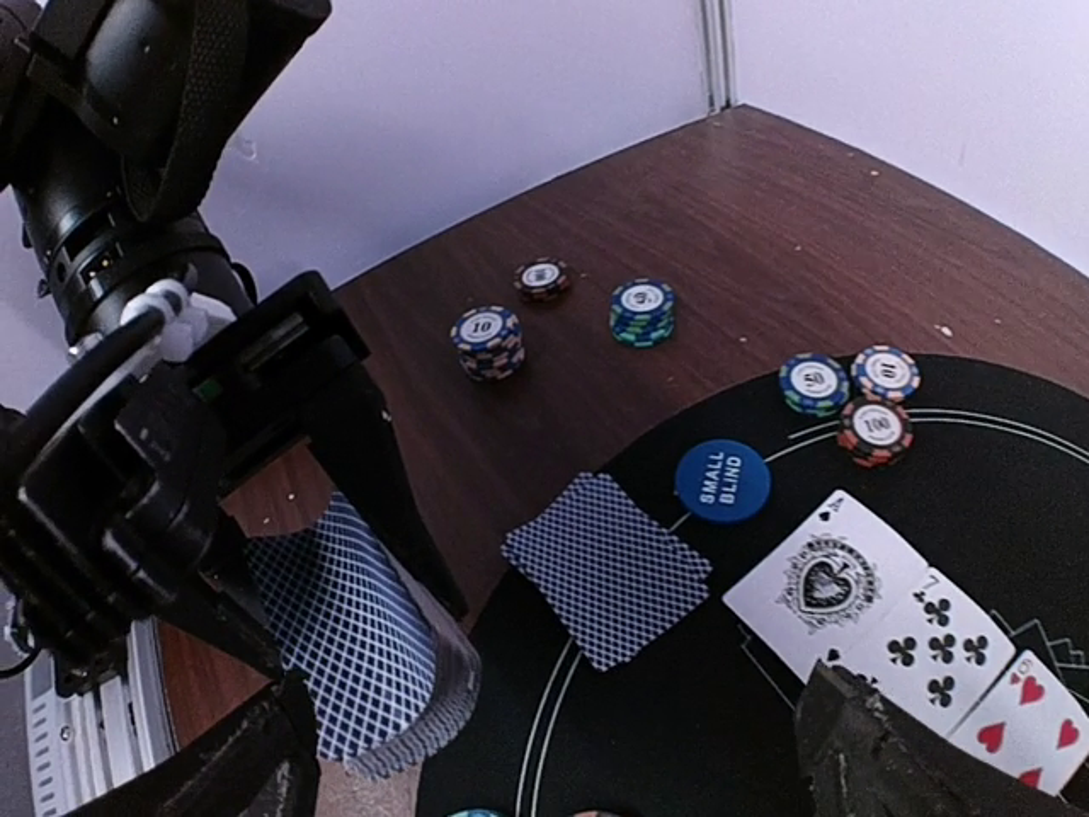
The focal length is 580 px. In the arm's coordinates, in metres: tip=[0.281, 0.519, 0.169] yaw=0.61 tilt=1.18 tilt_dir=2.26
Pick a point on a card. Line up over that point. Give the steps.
Card: pixel (841, 571)
Spot straight below the gripper: (629, 784)
Error right in the picture ≈ 0.105 m
Error up in the picture ≈ 0.082 m
Picture right, in the arm's axes = (cos(yaw), sin(yaw)) = (cos(0.61), sin(0.61)) = (0.820, 0.573)
Picture up, in the arm's axes = (-sin(yaw), cos(yaw)) = (-0.573, 0.820)
Move = error right × picture right + error up × picture up = 0.105 × (0.820, 0.573) + 0.082 × (-0.573, 0.820) = (0.039, 0.127) m
Goal = tip + move = (0.281, 0.519) + (0.039, 0.127) = (0.320, 0.646) m
Distance to move = √(0.039² + 0.127²) = 0.133 m
Already lined up (within 0.02 m)? 0.133 ≥ 0.02, so no
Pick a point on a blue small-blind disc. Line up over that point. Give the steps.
Blue small-blind disc: pixel (724, 480)
Spot straight below the gripper: (629, 784)
Error right in the picture ≈ 0.058 m
Error up in the picture ≈ 0.139 m
Picture right, in the arm's axes = (cos(yaw), sin(yaw)) = (cos(0.61), sin(0.61)) = (0.820, 0.573)
Picture up, in the arm's axes = (-sin(yaw), cos(yaw)) = (-0.573, 0.820)
Move = error right × picture right + error up × picture up = 0.058 × (0.820, 0.573) + 0.139 × (-0.573, 0.820) = (-0.032, 0.147) m
Goal = tip + move = (0.281, 0.519) + (-0.032, 0.147) = (0.249, 0.666) m
Distance to move = √((-0.032)² + 0.147²) = 0.150 m
Already lined up (within 0.02 m)? 0.150 ≥ 0.02, so no
